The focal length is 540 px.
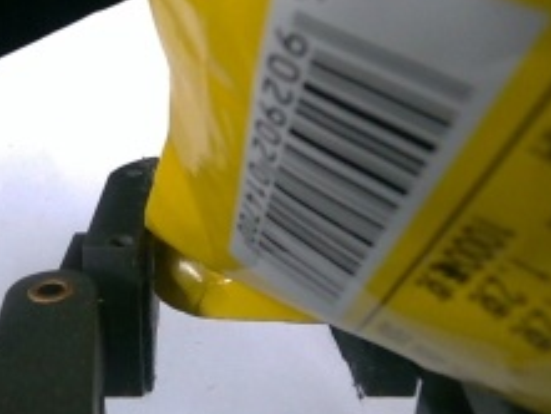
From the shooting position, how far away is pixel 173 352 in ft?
0.70

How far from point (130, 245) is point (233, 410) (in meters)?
0.14

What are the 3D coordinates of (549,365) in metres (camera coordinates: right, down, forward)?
(0.025, 0.015, 0.056)

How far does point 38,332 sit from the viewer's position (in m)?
0.06

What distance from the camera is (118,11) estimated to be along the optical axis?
1.209 feet

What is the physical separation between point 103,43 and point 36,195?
12.9 cm

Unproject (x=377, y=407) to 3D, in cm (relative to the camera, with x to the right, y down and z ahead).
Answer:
(3.4, 6.9, 19.7)

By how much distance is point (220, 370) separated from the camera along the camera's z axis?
0.21m

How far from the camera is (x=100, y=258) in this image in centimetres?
8.1

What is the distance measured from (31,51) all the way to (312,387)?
0.959 feet

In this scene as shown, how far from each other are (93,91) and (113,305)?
0.876ft

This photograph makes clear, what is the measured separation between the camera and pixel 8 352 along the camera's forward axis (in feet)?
0.20

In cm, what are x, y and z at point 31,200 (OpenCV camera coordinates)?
(-12.8, -0.3, 26.9)

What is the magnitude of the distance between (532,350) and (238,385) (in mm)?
164

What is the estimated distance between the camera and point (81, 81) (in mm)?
325

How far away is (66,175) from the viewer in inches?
10.93

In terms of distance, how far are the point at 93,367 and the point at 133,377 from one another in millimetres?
24

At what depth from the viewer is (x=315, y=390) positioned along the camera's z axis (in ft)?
0.66
